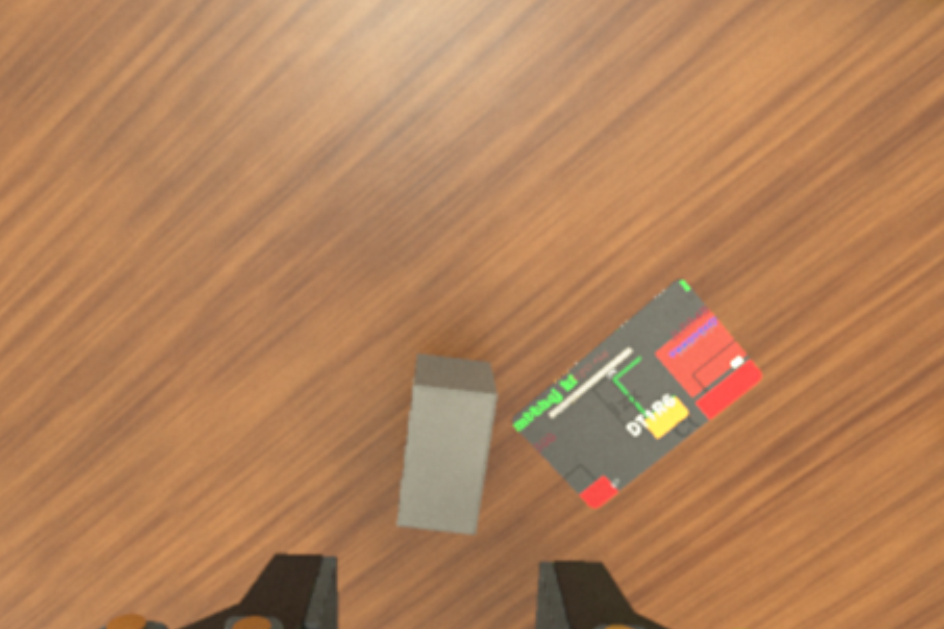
- Does the end effector have to travel left to line up with the card near (x=636, y=394)?
(A) Yes (B) No
- B
- How much left-right adjustment before the fingers are lined up with pixel (x=805, y=253)?
(A) 13.5 cm to the left (B) 13.5 cm to the right
- B
- How far ahead of your fingertips is the card near (x=636, y=394), counting only the way the gripper faces?
(A) 12.5 cm (B) 19.1 cm
- B
- Suppose you drive the end effector forward by 40 cm. Would you still come up short of pixel (x=805, y=253)?
(A) Yes (B) No
- B
- In the direction the gripper is pointing, how far off is the block near (x=446, y=444)?
(A) 14.8 cm (B) 23.1 cm
- A
- Pixel (x=901, y=471) sideways from the fingers: how far?
(A) 18.7 cm to the left (B) 18.7 cm to the right
- B
